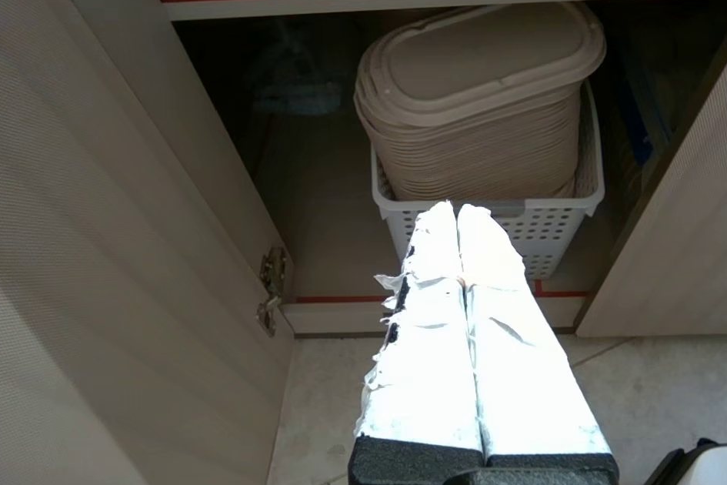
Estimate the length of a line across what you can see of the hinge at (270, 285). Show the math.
Physical size: about 10.8 cm
Edges: (265, 329), (275, 247)
Apparent size = sqrt((275 - 265)^2 + (329 - 247)^2) = 83 px
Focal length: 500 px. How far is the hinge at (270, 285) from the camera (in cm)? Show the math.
Depth = focal length * physical size / apparent size = 500 * 10.8 / 83 = 65.1 cm
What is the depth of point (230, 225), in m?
0.52
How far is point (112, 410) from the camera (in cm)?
34.4
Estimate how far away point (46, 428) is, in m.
0.29
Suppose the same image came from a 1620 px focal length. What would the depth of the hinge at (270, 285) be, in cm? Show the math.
Depth = focal length * physical size / apparent size = 1620 * 10.8 / 83 = 210.8 cm
